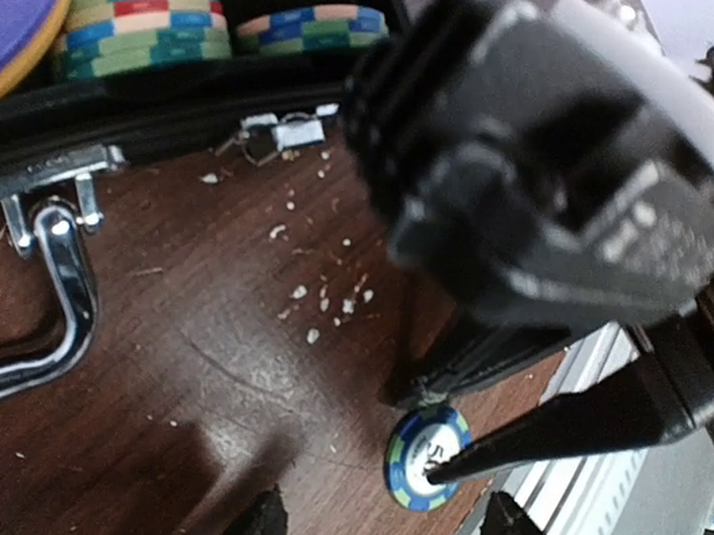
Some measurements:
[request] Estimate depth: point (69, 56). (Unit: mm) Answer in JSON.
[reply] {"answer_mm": 65}
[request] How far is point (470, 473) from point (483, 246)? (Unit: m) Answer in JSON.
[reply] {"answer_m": 0.100}
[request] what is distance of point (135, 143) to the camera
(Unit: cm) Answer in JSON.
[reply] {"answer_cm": 7.9}
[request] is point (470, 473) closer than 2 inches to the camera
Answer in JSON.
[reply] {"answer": false}
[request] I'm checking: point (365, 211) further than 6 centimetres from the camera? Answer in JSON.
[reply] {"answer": true}
